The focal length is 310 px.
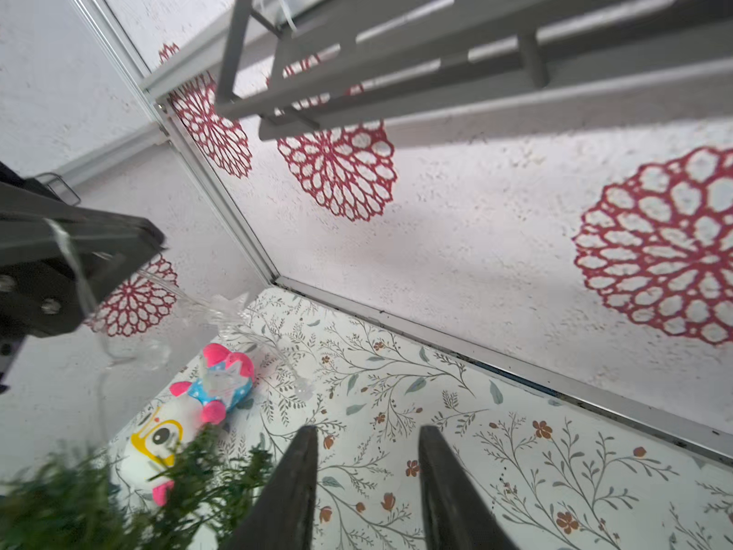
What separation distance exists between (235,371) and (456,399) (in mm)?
335

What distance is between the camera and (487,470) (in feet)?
1.069

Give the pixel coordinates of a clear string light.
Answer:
(221, 307)

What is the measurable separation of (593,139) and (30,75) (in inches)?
29.20

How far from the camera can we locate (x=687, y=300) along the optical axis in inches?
9.96

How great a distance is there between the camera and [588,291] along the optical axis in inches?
11.91

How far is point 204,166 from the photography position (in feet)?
2.078

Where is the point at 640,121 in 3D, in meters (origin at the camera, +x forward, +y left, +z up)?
(0.200, -0.181, 0.095)

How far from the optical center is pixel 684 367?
29.1 centimetres

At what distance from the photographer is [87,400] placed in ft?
1.919

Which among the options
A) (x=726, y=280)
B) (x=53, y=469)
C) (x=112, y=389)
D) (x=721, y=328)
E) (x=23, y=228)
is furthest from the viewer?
(x=112, y=389)

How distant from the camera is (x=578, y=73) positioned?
0.121 m

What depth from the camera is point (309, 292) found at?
0.689 m

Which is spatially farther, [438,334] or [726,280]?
[438,334]

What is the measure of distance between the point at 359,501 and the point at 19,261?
0.356 m

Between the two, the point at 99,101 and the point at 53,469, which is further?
the point at 99,101

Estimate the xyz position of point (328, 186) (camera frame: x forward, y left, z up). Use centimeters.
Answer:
(44.3, 5.5, 11.9)

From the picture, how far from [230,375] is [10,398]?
378 millimetres
